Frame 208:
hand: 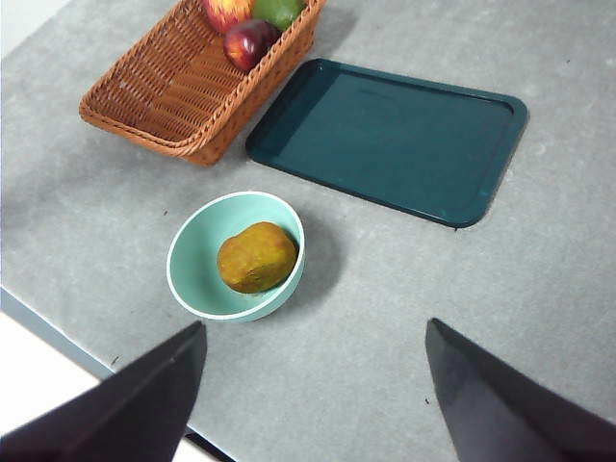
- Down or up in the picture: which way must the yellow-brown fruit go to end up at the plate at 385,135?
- Up.
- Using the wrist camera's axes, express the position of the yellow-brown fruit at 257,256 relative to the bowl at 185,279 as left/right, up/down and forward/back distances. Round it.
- 6 cm to the right, then 2 cm up, then 1 cm back.
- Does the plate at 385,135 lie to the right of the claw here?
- Yes.
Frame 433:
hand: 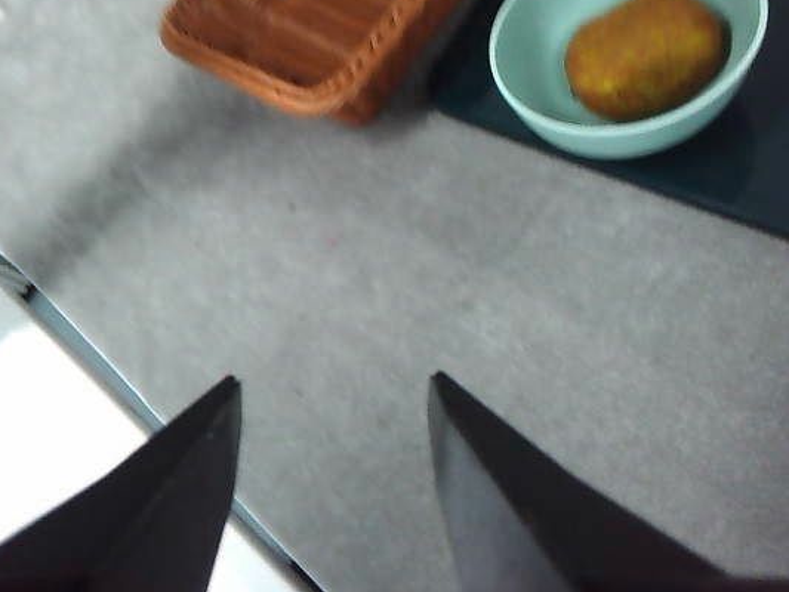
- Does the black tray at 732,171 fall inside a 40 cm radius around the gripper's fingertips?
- Yes.
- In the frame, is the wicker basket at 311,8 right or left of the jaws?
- Left.
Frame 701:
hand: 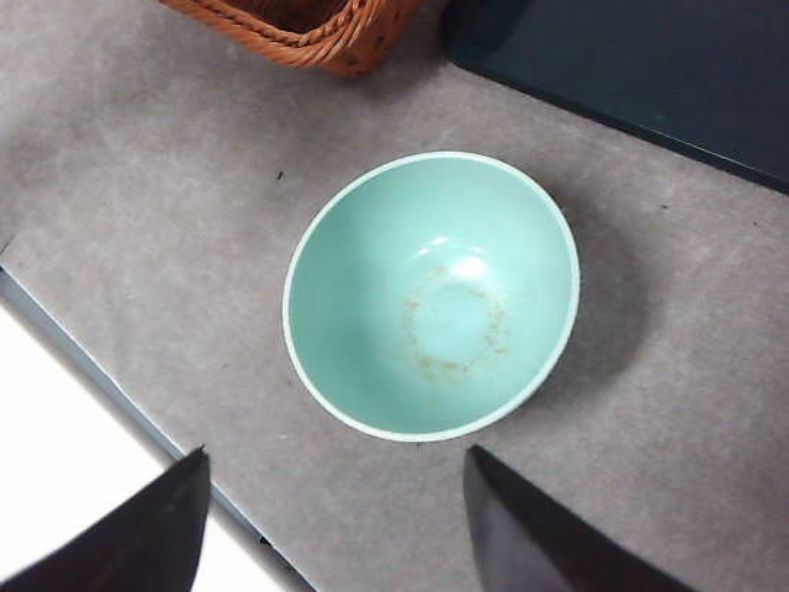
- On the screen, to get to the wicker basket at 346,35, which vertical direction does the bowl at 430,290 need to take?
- Up.
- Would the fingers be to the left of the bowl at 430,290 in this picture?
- Yes.
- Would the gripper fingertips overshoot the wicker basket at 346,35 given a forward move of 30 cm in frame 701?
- Yes.
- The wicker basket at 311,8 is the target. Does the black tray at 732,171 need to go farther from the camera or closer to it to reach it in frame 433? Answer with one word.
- Farther.
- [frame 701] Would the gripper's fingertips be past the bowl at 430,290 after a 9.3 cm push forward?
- No.
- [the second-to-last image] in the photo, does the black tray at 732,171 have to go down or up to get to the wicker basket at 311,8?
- Up.
